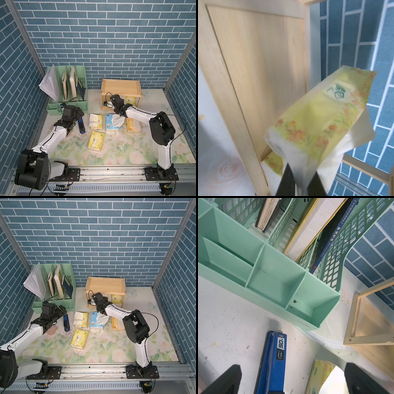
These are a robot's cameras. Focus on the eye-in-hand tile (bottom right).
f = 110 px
Where's the blue stapler near 273,360 relative to the claw, left or right? Tell me briefly.
Left for the blue stapler near 273,360.

Report the distance the blue stapler near 273,360 lies ahead of the fingertips along the gripper's heading. Tell me briefly.
Still 2.1 in.

